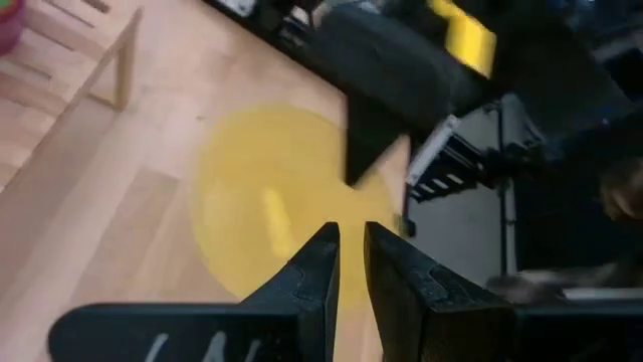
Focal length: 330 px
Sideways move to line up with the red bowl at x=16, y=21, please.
20.3 centimetres left
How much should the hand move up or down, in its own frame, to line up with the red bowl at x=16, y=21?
8.2 centimetres up
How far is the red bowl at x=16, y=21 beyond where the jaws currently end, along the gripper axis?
12.8 centimetres
